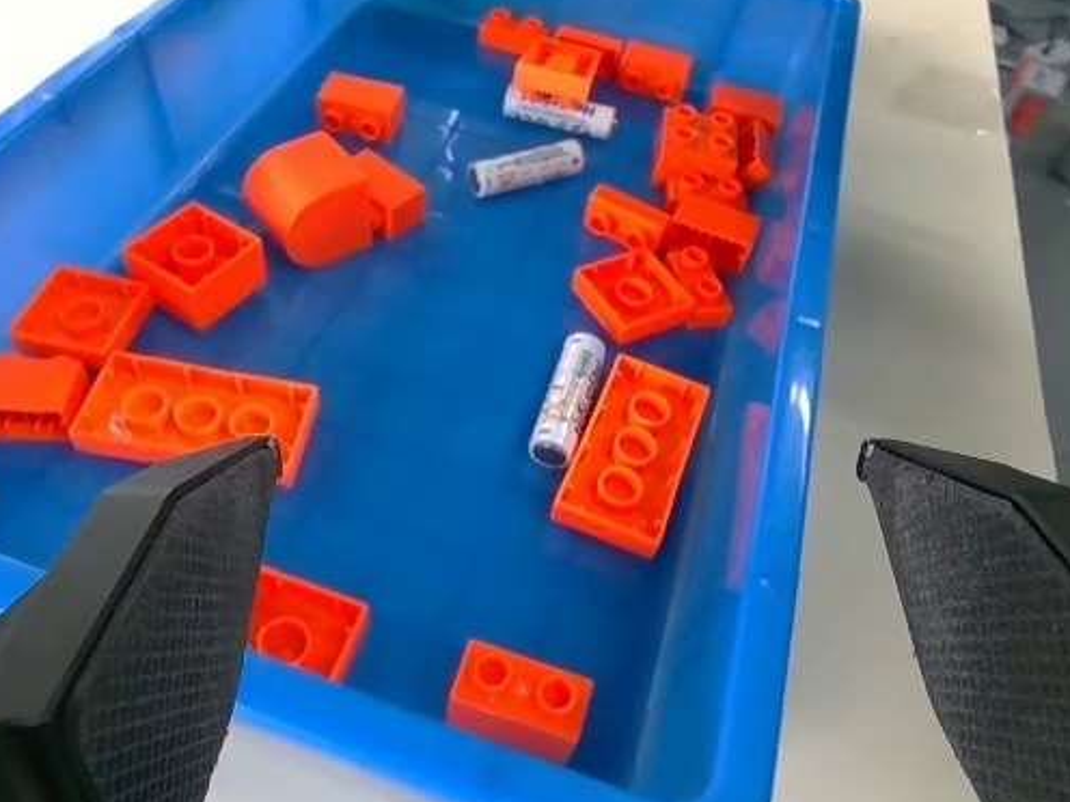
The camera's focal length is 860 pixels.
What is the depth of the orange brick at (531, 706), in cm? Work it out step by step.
Real span ≈ 2.9 cm
Opposite edges: (456, 680), (583, 724)
Span in the image = √((583 - 456)² + (724 - 680)²) = 134 px
Distance = focal length · real span / span in the image = 860 · 2.9 / 134 = 18.6 cm
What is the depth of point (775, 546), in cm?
17.2
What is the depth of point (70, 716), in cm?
5.7
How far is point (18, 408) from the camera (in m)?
0.218
